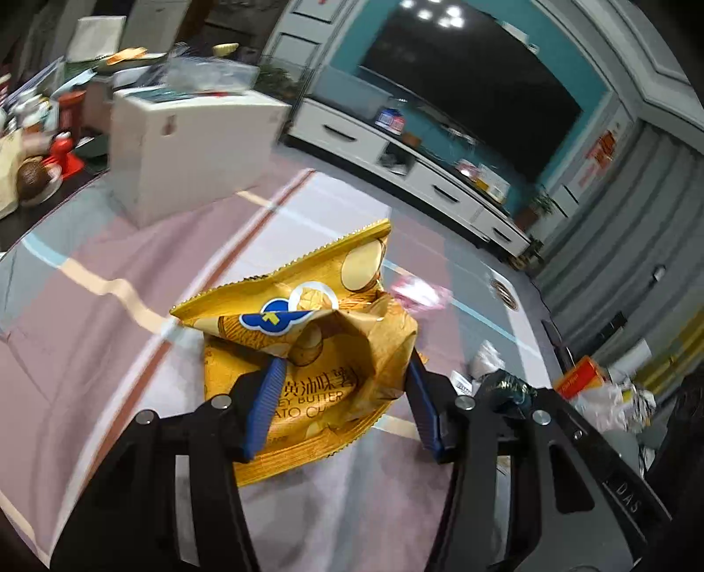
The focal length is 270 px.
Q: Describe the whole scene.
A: A gripper is over a striped cloth in a living room, with a crumpled packet between its fingers. A white box and assorted clutter are on the left, and more wrappers and items lie on the right. In the background, a large television is mounted above a long white cabinet, with grey curtains to its right.
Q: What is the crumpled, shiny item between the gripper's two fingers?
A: It is a yellow potato chip bag.
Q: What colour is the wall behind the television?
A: Teal blue
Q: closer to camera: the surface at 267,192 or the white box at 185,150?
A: Looks like the white box at 185,150.
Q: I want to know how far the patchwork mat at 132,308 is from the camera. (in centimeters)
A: It's 15.6 cm away.
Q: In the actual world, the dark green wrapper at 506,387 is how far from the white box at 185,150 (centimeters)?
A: approx 30.0 cm
